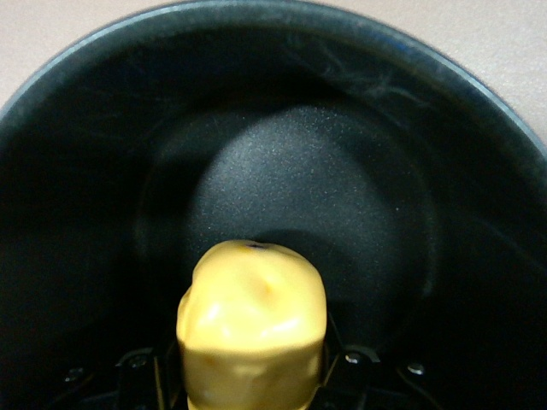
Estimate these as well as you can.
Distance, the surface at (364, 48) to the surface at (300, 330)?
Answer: I'd say 8.9cm.
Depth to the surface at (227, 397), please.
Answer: The surface at (227, 397) sits about 11.5cm away.
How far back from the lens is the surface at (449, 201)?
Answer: The camera is 14.0cm from the surface at (449, 201).
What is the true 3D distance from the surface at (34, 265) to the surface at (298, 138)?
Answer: 11.7cm
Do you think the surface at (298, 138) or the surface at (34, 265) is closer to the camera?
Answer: The surface at (34, 265), by the look of it.
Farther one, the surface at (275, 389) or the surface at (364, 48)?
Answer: It would be the surface at (275, 389).
